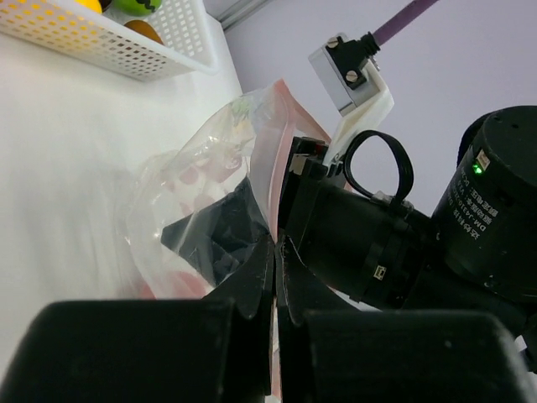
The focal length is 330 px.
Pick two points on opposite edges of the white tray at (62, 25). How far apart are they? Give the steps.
Real size ~ 21.9 cm
Opposite edges: (28, 40), (211, 40)
Size in the image = 211 - 28 = 183 px
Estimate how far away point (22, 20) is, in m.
0.299
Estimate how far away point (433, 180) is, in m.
0.606
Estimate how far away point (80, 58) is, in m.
0.383
